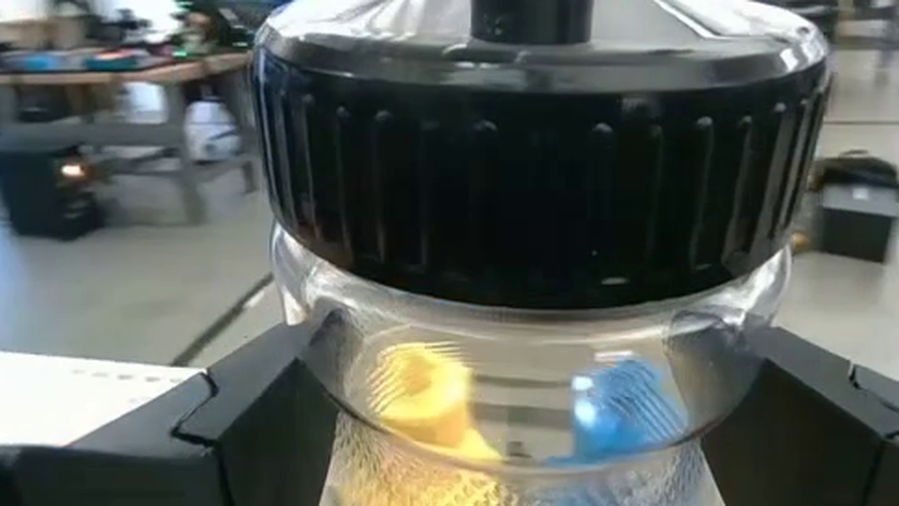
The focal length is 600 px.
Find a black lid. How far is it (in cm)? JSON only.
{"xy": [539, 109], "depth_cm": 5.2}
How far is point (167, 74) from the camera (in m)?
2.995
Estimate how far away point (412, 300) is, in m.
0.063
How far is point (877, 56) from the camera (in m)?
5.409
